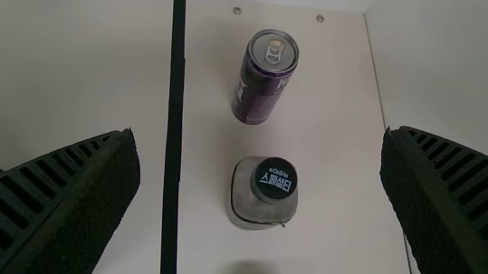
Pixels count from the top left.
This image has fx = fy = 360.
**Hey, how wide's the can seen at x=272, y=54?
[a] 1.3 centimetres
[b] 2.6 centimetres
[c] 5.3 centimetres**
[c] 5.3 centimetres

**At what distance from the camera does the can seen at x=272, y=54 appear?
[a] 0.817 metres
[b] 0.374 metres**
[b] 0.374 metres

